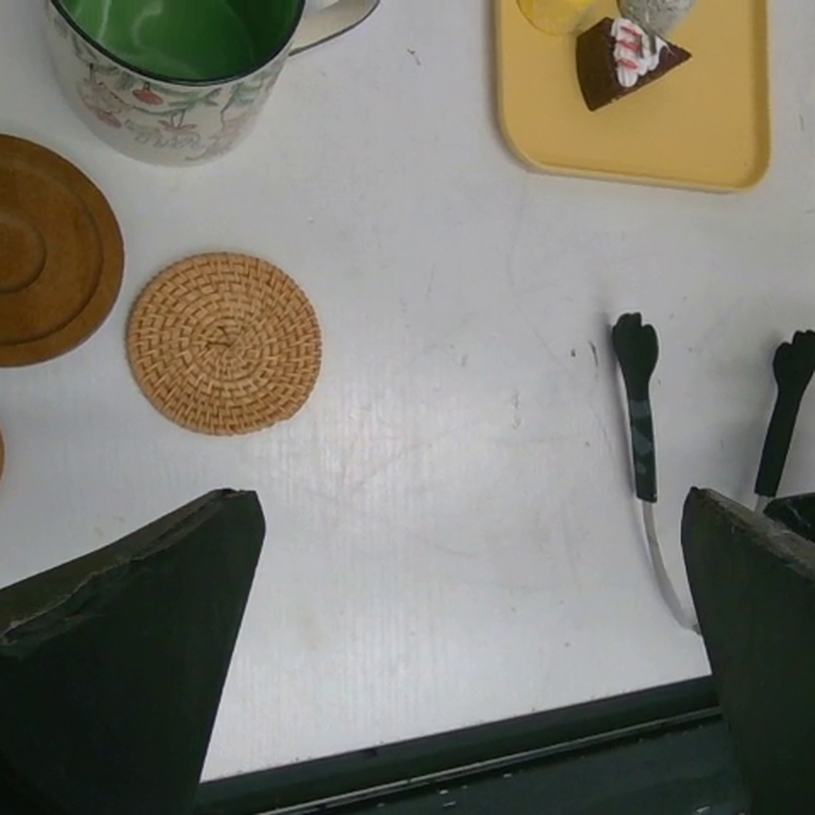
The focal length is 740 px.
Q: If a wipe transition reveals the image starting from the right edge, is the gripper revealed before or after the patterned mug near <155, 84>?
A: Before
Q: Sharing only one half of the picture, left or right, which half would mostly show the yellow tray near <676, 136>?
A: Right
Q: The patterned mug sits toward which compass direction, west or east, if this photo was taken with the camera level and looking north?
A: West
